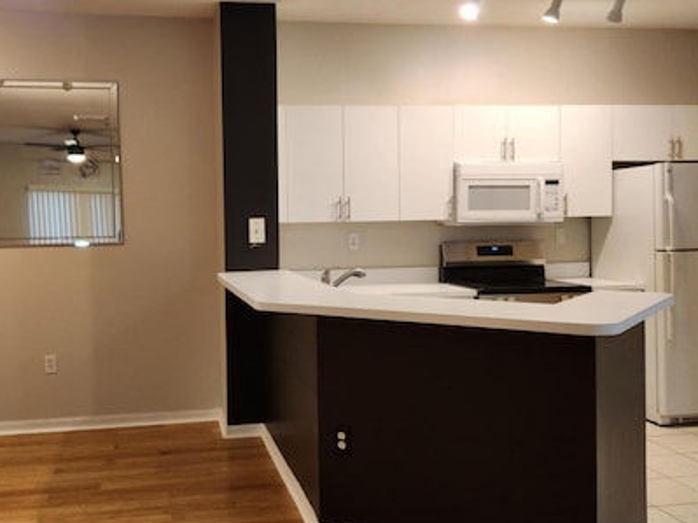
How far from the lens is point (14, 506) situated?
342 cm

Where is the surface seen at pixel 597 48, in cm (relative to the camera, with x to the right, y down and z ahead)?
(168, -145, 533)

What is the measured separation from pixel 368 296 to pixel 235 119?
1727 millimetres

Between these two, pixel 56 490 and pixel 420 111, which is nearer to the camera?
pixel 56 490

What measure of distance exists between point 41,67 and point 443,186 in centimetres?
256

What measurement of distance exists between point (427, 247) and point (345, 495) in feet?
8.10

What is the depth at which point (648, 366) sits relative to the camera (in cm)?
479

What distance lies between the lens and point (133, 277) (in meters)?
4.67

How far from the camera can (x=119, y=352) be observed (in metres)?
4.67

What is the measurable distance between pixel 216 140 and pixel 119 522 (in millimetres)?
2279

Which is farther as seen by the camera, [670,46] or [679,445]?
[670,46]

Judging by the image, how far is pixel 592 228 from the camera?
5436mm

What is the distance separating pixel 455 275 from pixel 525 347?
8.56 feet

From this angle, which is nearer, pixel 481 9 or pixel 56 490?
pixel 56 490

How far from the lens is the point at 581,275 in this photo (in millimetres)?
5432

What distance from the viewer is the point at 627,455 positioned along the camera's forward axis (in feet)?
9.36

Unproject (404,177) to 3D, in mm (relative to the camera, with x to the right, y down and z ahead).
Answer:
(343, -524, 4802)

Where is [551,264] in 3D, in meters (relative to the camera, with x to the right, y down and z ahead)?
(1.38, 0.02, 5.41)

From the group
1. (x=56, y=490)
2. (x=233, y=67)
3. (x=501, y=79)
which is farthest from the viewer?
(x=501, y=79)

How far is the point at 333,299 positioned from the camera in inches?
115

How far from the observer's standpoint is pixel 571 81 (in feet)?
17.4

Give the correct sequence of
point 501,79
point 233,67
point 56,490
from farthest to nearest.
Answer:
1. point 501,79
2. point 233,67
3. point 56,490

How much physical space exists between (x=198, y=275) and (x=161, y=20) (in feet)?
5.24
